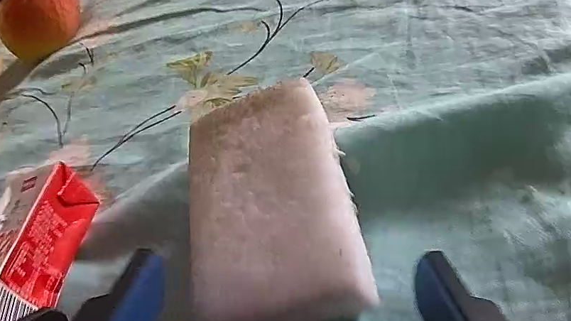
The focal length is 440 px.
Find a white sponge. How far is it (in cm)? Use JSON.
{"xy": [278, 254], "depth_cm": 11.6}
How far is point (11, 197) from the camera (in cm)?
18.3
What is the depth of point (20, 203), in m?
0.174
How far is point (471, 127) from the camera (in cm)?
15.2
